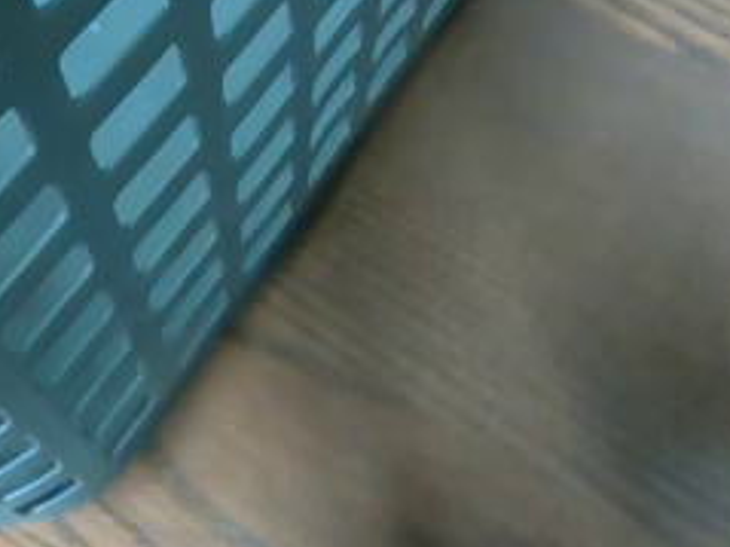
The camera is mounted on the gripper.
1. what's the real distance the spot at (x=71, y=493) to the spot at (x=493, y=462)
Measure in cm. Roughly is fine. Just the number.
13
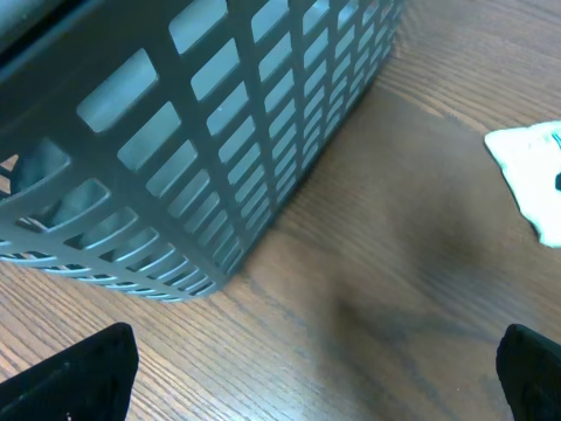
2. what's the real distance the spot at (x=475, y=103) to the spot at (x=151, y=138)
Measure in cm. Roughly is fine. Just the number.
35
